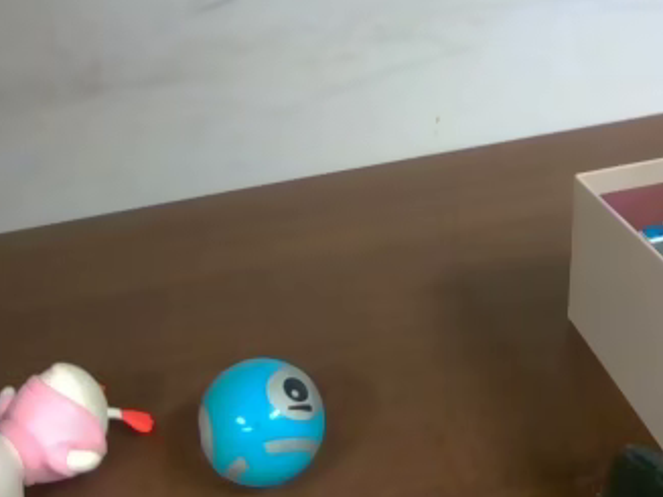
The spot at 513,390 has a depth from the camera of 35.0 cm.
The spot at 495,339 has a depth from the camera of 38.8 cm.
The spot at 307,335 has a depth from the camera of 41.7 cm.
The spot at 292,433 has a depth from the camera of 28.7 cm.
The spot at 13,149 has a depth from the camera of 59.0 cm.
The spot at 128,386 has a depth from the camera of 39.7 cm.
